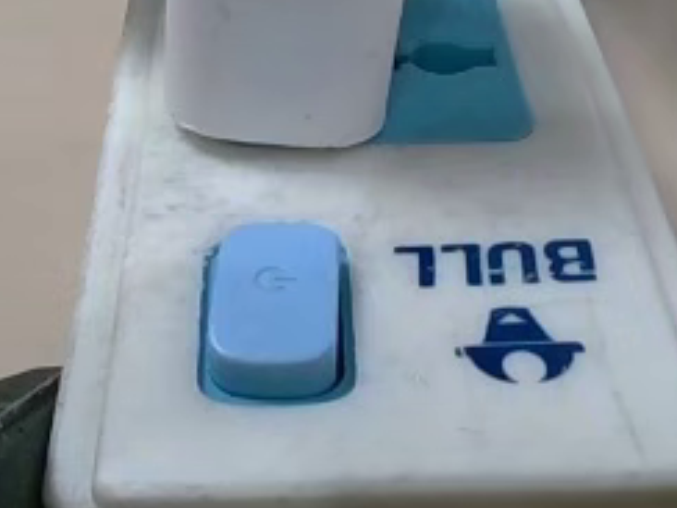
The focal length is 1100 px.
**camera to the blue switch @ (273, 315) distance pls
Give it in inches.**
3.4 in

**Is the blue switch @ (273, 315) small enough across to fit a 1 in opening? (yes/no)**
Yes

